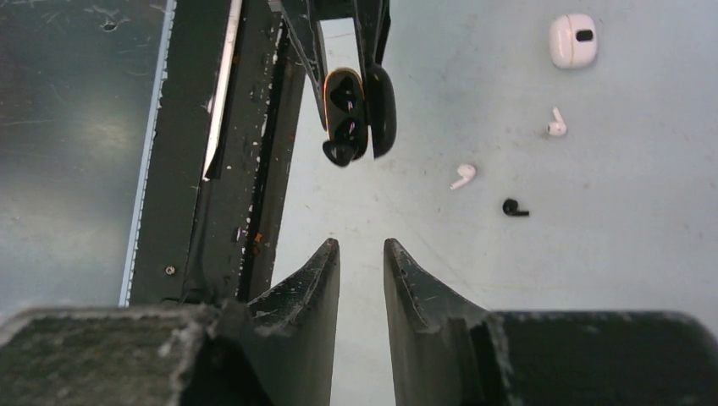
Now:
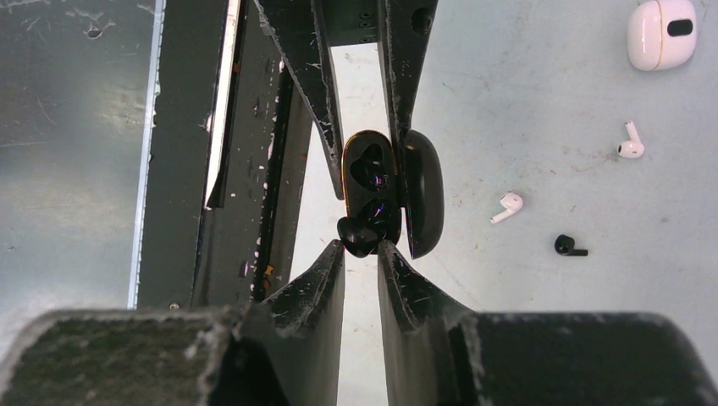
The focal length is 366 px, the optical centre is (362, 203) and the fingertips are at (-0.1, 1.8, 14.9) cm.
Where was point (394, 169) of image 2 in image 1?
[363, 96]
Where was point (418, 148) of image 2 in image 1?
[381, 80]
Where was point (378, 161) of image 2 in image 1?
[349, 91]
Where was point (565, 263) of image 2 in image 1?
[511, 223]
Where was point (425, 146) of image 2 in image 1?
[385, 80]
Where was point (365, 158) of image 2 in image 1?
[340, 88]
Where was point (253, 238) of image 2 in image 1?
[246, 206]
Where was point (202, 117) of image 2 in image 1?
[204, 99]
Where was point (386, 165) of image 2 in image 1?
[356, 93]
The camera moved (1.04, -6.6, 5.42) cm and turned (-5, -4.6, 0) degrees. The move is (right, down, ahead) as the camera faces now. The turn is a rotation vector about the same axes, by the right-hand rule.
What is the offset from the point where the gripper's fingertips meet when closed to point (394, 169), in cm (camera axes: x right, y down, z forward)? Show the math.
In image 1: (363, 96)
Lens distortion: small
Corrected for the turn = (363, 96) rotated by (5, 4.6, 0) degrees = (393, 60)
Disparity in y = 60 − 169 = -109 px
Pixels from centre = 60 − 203 = -143 px
Depth = (focal length × move down − pixels from centre × move ahead) / disparity = (366 × (-6.6) − (-143) × 5.42) / (-109) = (-2415.6 − (-775.06)) / (-109) = -1640.54 / (-109) = 15.1 cm
Right of the camera = (x − centre x) × depth / focal length = (394 − 362) × 15.1 / 366 = 1.3 cm
Down from the camera = (y − centre y) × depth / focal length = (169 − 203) × 15.1 / 366 = -1.4 cm
Offset = (right, down, depth) − fingertips = (1.3, -1.4, 15.1) − (-0.1, 1.8, 14.9) = (1.4, -3.2, 0.2) cm
Between the fingers? no
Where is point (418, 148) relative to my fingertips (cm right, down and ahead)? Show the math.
In image 1: (381, 80)
Lens distortion: small
Corrected for the turn = (381, 80) rotated by (5, 4.6, 0) degrees = (412, 42)
Disparity in y = 42 − 148 = -106 px
Pixels from centre = 42 − 203 = -161 px
Depth = (focal length × move down − pixels from centre × move ahead) / disparity = (366 × (-6.6) − (-161) × 5.42) / (-106) = (-2415.6 − (-872.62)) / (-106) = -1542.98 / (-106) = 14.6 cm
Right of the camera = (x − centre x) × depth / focal length = (418 − 362) × 14.6 / 366 = 2.2 cm
Down from the camera = (y − centre y) × depth / focal length = (148 − 203) × 14.6 / 366 = -2.2 cm
Offset = (right, down, depth) − fingertips = (2.2, -2.2, 14.6) − (-0.1, 1.8, 14.9) = (2.3, -4.0, -0.3) cm
Between the fingers? no
